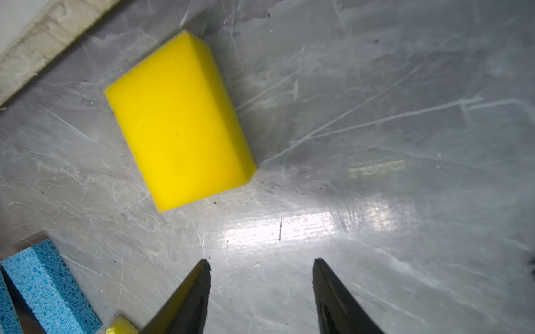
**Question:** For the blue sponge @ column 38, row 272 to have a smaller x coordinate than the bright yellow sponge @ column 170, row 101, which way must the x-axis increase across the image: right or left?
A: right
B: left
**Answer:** A

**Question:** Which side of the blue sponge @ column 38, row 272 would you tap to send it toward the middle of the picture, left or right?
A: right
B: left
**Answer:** B

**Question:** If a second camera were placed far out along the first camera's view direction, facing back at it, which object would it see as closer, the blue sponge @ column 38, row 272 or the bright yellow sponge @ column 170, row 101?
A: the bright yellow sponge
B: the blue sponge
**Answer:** B

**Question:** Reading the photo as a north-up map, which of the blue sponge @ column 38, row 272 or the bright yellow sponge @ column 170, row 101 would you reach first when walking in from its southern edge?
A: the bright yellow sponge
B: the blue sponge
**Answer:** B

